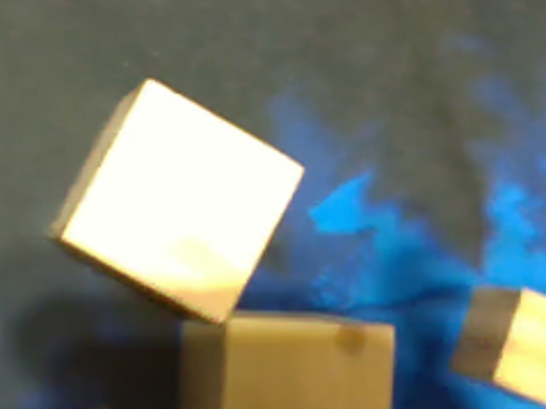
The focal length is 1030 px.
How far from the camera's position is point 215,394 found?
0.283 meters

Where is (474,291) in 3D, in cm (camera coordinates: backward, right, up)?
(-35.5, 6.5, -2.9)

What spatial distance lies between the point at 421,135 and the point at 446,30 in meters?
0.036

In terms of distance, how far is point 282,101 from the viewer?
1.108 ft

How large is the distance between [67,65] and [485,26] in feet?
0.460

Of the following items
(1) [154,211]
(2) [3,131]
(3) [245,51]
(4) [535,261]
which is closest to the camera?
(1) [154,211]

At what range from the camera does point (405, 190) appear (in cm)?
34.9

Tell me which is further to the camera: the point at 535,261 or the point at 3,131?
the point at 535,261

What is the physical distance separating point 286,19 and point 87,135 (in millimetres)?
75

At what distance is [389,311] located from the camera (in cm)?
34.6

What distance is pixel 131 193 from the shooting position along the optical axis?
0.893 feet

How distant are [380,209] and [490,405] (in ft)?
0.246

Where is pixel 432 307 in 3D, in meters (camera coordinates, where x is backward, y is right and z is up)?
(-0.350, 0.052, -0.034)

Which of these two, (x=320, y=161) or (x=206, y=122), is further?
(x=320, y=161)

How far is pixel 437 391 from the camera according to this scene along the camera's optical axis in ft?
1.145

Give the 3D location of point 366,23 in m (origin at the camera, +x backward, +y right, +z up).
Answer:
(-0.348, 0.030, 0.058)

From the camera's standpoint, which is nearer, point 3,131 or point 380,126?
point 3,131

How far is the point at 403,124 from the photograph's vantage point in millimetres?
350

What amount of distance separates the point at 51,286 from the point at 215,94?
8.0 centimetres

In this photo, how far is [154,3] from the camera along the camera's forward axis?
1.071 ft

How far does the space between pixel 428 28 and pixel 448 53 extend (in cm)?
1.1

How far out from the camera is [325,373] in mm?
287

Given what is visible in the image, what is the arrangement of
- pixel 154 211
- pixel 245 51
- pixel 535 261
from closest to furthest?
pixel 154 211
pixel 245 51
pixel 535 261
